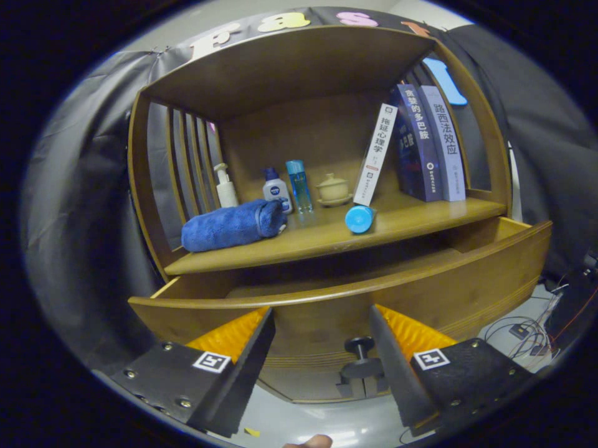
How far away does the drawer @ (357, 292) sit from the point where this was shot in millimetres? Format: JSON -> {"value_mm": 135}
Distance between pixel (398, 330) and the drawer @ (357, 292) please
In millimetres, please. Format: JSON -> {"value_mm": 47}
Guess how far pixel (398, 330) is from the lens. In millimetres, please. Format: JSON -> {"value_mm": 93}
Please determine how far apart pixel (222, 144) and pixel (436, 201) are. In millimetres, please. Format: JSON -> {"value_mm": 574}
